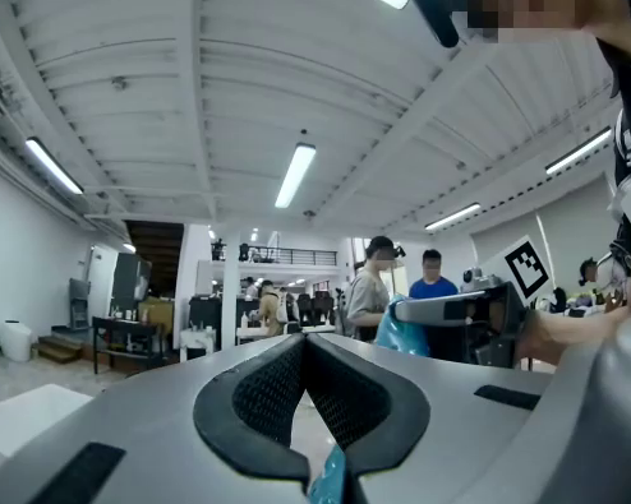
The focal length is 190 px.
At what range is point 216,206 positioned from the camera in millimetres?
3013

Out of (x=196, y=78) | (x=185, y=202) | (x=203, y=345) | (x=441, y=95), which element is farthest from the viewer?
(x=185, y=202)

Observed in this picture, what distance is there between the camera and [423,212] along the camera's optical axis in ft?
11.512

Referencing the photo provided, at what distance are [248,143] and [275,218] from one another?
6.171ft

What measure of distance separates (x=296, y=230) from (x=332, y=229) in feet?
2.511

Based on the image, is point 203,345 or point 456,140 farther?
point 203,345

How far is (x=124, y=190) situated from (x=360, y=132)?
3600 millimetres

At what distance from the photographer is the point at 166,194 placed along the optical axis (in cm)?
248.9

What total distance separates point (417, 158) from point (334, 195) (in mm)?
1286

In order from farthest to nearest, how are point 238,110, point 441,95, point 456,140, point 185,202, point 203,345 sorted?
point 185,202 > point 203,345 > point 456,140 > point 238,110 > point 441,95

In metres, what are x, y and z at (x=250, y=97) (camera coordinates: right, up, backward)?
(-0.526, 1.311, -1.286)

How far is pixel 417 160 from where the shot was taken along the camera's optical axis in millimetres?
2200

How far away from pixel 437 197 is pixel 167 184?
443.3 cm

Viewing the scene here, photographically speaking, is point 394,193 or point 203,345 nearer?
point 203,345

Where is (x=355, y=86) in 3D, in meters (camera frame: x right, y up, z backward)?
(0.357, 1.348, -1.253)

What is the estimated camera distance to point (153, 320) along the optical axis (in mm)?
2361

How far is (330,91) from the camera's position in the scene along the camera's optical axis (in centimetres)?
130.0

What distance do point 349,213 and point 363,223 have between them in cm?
64.1

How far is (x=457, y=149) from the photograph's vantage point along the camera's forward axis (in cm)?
194.2

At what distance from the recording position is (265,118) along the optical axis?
151.8 cm

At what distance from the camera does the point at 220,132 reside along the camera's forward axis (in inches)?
62.62

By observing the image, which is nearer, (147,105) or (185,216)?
(147,105)

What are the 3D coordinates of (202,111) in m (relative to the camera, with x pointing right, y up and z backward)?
(-0.987, 1.248, -1.285)
